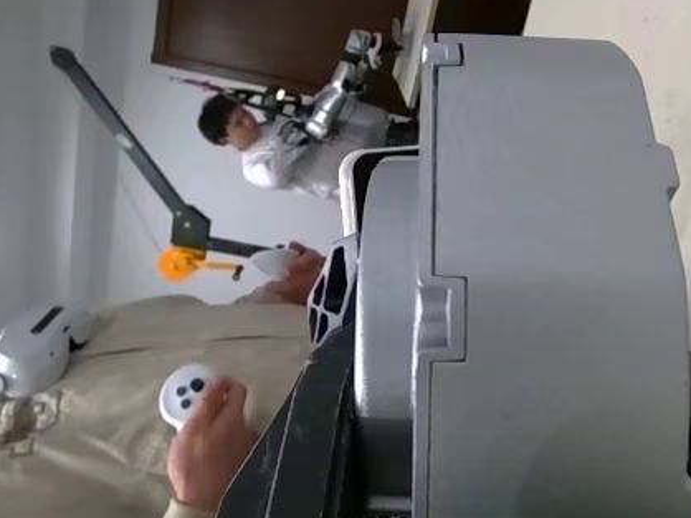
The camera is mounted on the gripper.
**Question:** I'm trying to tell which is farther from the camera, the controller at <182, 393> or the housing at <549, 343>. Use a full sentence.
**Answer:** Of the two, the controller at <182, 393> and the housing at <549, 343>, the farther is the controller.

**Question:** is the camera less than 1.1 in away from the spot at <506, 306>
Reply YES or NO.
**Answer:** NO

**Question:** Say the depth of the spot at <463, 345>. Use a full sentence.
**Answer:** The range from the camera to the spot at <463, 345> is 2.4 in.

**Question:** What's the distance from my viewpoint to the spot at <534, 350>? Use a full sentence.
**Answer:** By my estimate, the spot at <534, 350> is 2.4 in from the camera.

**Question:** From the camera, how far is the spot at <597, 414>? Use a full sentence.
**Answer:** The distance from the camera to the spot at <597, 414> comes out to 2.3 in.

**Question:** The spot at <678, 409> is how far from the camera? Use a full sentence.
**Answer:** The distance between the lens and the spot at <678, 409> is 2.3 in.

